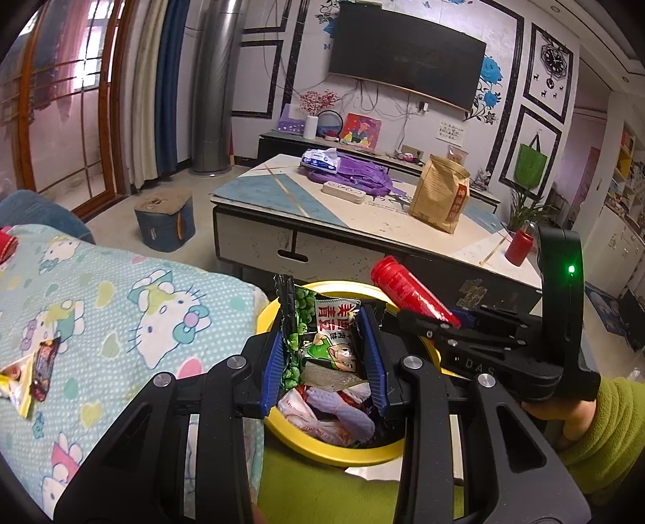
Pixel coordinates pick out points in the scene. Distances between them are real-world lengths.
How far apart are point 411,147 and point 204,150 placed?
1849mm

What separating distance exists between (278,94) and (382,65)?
3.200 feet

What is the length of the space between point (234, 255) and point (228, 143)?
170.7 centimetres

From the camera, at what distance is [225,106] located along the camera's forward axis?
1792mm

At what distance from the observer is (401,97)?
5.527 feet

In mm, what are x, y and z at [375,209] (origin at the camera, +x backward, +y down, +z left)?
(-881, -190, -192)

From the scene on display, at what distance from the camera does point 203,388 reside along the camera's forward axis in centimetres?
6.1

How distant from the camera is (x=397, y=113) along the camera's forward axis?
1771 mm

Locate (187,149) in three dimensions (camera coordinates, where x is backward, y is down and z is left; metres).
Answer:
(-2.006, -1.099, 1.319)

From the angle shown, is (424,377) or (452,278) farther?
(452,278)

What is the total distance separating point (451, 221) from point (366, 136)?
1.43 meters

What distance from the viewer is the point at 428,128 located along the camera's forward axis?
5.823 feet

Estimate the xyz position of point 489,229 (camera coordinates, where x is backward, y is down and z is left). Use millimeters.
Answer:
(-996, -152, -798)

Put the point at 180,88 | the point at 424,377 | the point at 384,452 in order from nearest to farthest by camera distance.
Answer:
the point at 424,377, the point at 384,452, the point at 180,88

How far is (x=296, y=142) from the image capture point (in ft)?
5.60

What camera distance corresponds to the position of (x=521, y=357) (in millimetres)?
109

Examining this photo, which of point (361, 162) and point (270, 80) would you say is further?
point (270, 80)

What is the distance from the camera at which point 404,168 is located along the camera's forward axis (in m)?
1.69

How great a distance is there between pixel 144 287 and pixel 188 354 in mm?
107

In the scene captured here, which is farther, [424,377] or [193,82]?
[193,82]

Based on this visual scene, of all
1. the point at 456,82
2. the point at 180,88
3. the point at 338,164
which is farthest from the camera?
the point at 180,88

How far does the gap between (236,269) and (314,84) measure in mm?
1792

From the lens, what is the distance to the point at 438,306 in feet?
0.65
